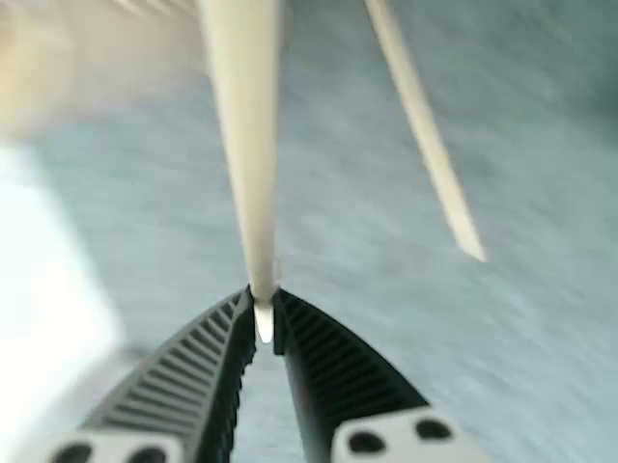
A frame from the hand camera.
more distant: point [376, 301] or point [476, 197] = point [376, 301]
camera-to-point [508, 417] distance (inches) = 11.2
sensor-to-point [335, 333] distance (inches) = 4.3
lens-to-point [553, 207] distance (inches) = 9.1
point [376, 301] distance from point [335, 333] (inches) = 7.7
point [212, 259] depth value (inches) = 15.0
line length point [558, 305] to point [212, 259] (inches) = 10.3
